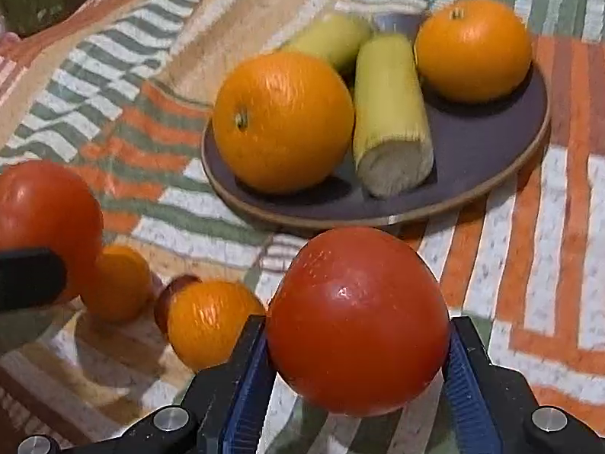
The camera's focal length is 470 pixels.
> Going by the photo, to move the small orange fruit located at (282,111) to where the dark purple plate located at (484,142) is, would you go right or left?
right
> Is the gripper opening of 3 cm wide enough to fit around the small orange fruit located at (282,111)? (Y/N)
N.
